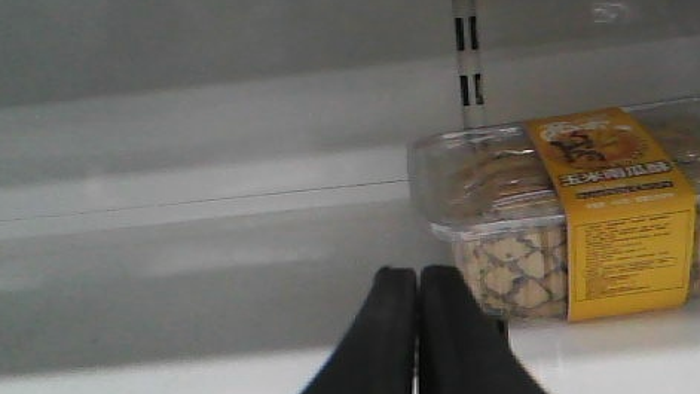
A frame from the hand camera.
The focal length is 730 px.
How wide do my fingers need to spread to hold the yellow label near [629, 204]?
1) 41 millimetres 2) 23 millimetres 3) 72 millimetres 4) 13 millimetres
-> 3) 72 millimetres
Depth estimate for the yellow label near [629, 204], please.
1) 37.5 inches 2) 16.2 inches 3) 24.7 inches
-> 2) 16.2 inches
